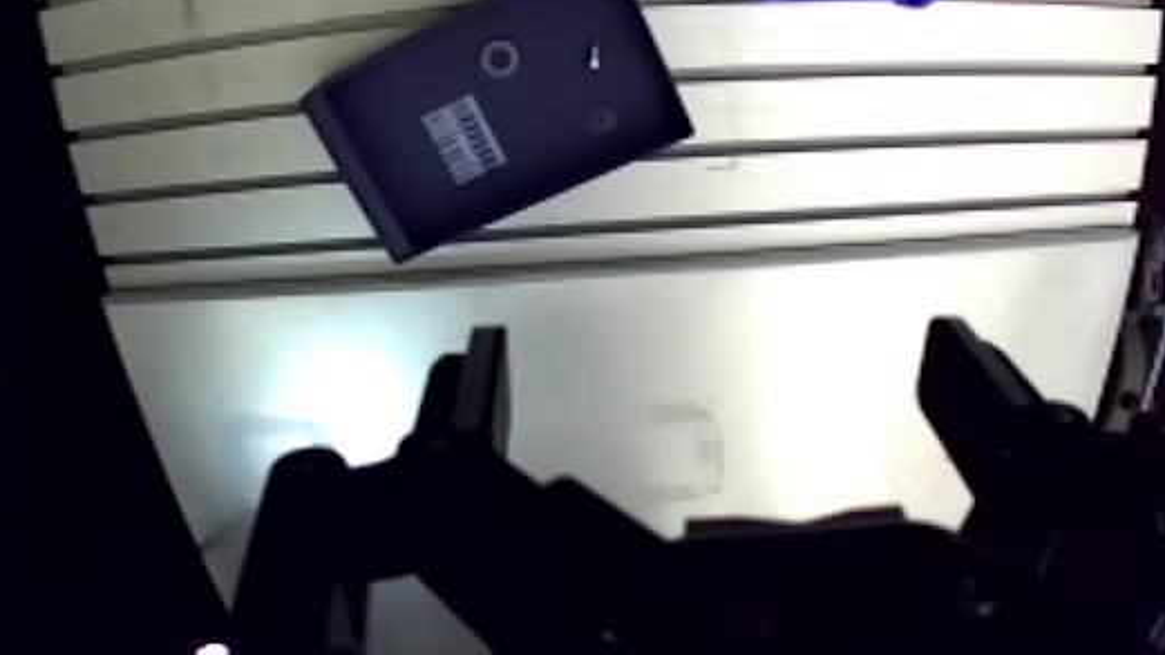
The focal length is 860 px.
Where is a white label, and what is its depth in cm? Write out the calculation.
Pixel: (455, 121)
Edge pixels: (447, 106), (482, 173)
Size in the image = √((482 − 447)² + (173 − 106)²) = 76 px
Physical size ≈ 4.9 cm
Distance = focal length × physical size ÷ size in the image = 860 × 4.9 ÷ 76 = 55.4 cm
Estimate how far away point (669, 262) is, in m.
0.577
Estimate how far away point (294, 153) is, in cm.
54.9
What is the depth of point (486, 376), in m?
0.144
